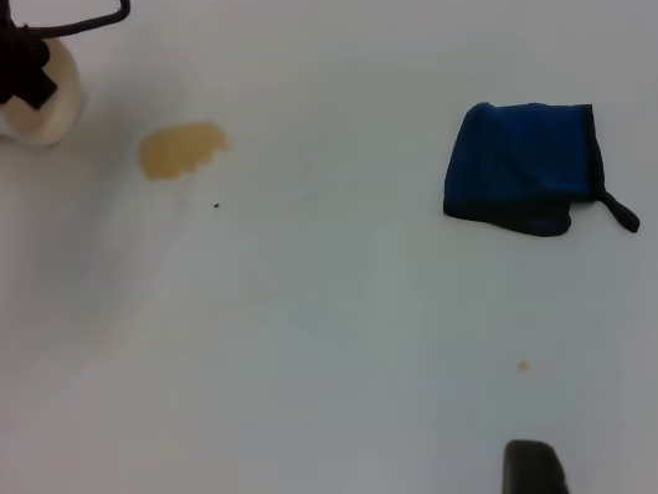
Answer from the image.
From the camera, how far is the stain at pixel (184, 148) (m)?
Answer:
0.624
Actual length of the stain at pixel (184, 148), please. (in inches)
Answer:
2.9
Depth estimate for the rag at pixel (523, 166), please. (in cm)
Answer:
59.8
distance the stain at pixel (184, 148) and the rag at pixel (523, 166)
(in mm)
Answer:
276
